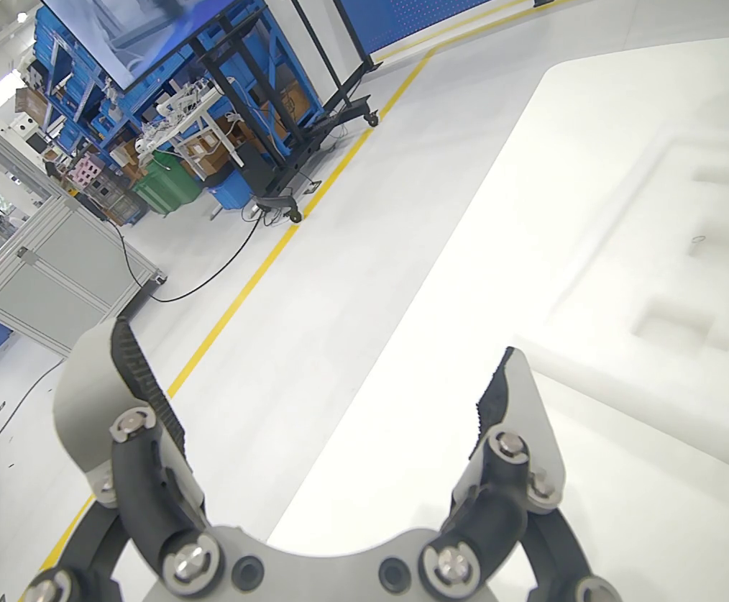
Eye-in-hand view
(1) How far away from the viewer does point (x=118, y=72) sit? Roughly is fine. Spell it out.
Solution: One hundred fifty-six centimetres.
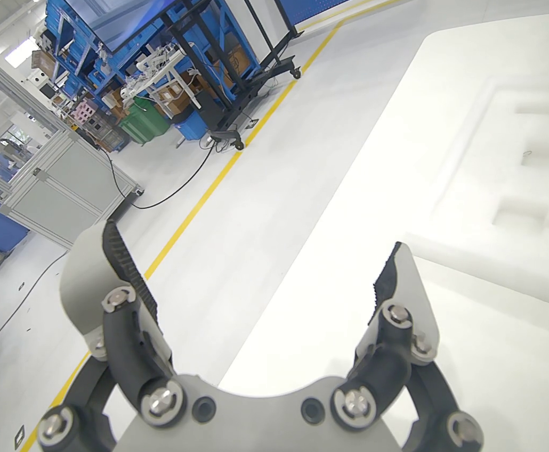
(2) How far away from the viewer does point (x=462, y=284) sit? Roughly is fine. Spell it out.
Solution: Twenty-seven centimetres.
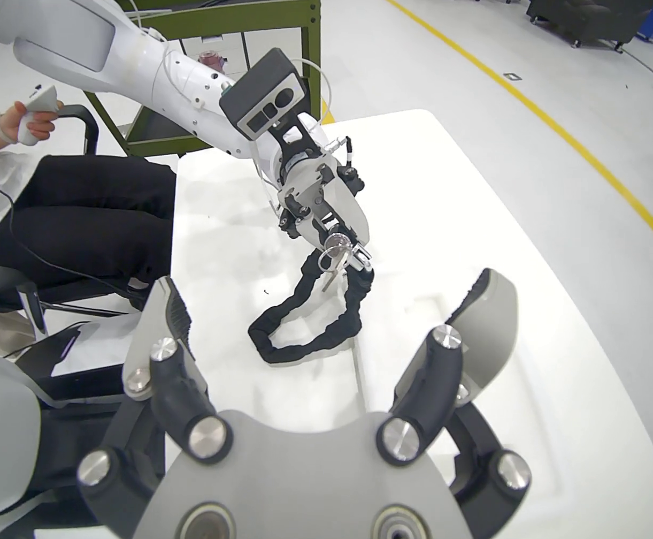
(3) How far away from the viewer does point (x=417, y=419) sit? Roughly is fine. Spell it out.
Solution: Six centimetres.
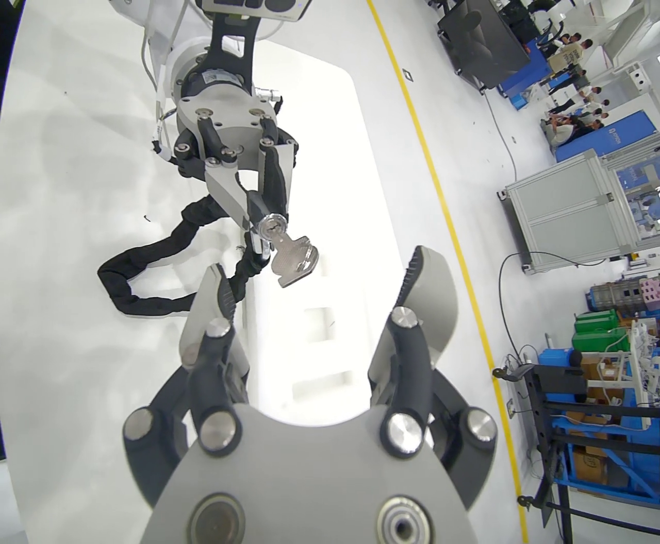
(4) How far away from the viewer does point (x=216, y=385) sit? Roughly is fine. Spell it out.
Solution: Seven centimetres.
